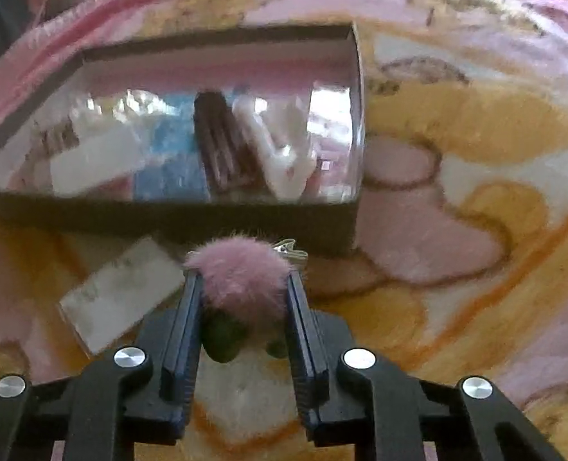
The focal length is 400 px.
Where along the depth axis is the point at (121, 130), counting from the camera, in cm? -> 25.5
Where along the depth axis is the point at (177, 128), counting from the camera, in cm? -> 29.2
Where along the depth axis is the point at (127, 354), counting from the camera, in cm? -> 7.6
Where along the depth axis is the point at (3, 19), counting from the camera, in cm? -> 40.4
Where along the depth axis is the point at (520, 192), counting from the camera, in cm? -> 22.2
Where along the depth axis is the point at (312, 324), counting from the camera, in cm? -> 9.1
